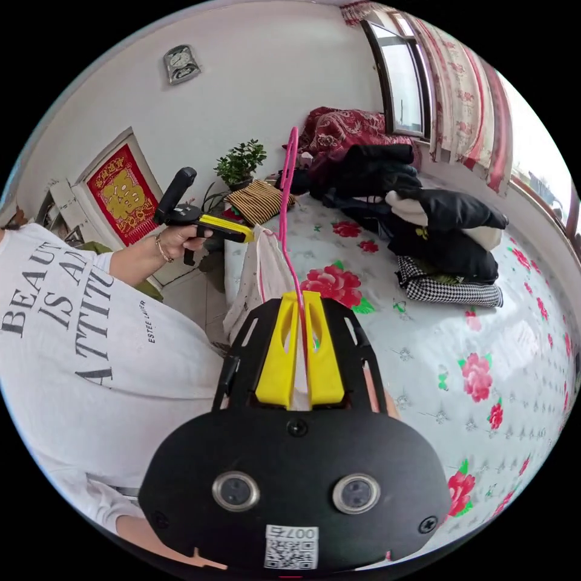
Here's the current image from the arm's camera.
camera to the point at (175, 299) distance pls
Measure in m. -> Roughly 1.587m.
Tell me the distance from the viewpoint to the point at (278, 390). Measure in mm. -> The camera is 61mm from the point at (278, 390).
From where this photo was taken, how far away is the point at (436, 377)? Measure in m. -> The point at (436, 377) sits about 0.272m away.
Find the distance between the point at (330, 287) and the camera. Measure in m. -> The point at (330, 287) sits about 0.470m away.
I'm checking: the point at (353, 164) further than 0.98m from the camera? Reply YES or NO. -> NO
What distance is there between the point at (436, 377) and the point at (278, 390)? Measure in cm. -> 41.4cm or so.
